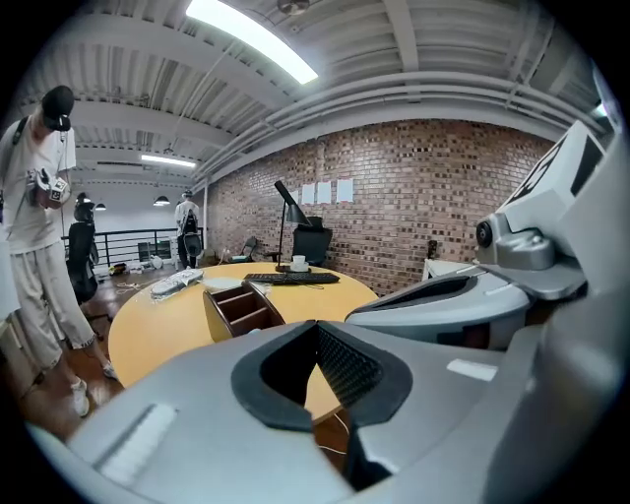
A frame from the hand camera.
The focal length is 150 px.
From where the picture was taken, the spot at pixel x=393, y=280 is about 1.61m away.
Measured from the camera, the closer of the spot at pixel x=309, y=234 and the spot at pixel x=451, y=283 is the spot at pixel x=451, y=283.
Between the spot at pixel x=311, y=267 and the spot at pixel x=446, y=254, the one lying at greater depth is the spot at pixel x=446, y=254.
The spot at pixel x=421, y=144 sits 1.27m from the camera.
